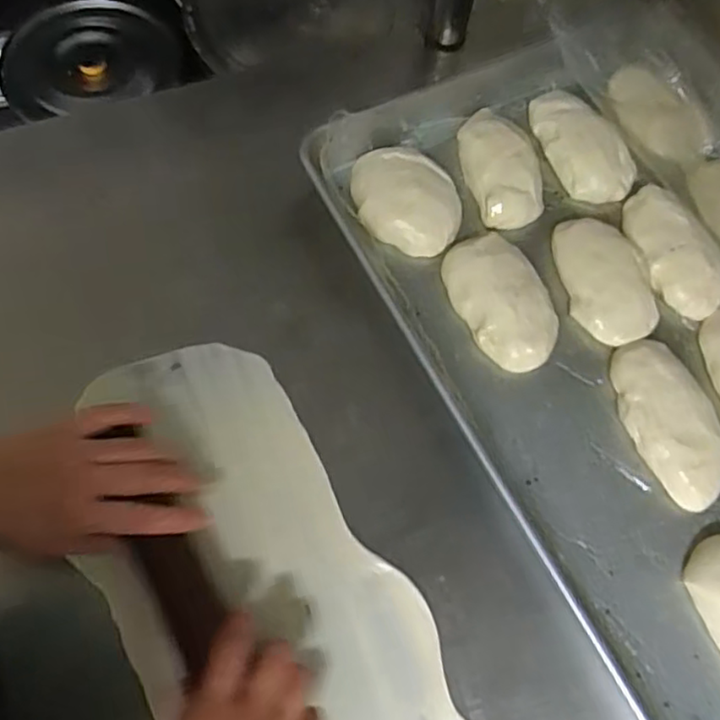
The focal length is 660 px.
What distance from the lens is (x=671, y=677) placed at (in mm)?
460

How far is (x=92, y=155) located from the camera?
624 millimetres

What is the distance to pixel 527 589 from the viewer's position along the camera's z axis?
0.46m

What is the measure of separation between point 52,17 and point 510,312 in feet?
3.78

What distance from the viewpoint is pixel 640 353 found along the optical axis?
1.722ft

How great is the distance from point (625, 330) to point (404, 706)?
0.33 metres

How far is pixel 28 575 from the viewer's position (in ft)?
1.67

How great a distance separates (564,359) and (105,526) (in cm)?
36.7

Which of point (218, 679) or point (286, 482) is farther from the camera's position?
point (286, 482)

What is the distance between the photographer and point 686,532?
1.639ft

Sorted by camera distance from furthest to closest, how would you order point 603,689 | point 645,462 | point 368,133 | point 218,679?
1. point 368,133
2. point 645,462
3. point 603,689
4. point 218,679

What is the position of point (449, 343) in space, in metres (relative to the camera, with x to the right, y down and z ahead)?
(0.073, -0.014, 0.542)

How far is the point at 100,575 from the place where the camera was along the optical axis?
1.426ft

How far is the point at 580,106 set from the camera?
0.62 m

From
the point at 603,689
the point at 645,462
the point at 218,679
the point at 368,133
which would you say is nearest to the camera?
the point at 218,679

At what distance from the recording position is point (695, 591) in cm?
47.2

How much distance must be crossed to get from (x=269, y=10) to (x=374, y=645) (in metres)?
1.17

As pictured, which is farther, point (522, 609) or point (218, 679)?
point (522, 609)

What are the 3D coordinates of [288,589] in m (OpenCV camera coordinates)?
(-0.050, 0.161, 0.463)

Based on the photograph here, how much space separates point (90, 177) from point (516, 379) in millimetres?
437

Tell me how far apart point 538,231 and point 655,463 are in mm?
223

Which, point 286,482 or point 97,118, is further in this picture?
point 97,118

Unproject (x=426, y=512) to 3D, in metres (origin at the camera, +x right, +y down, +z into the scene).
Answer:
(0.049, 0.113, 0.490)
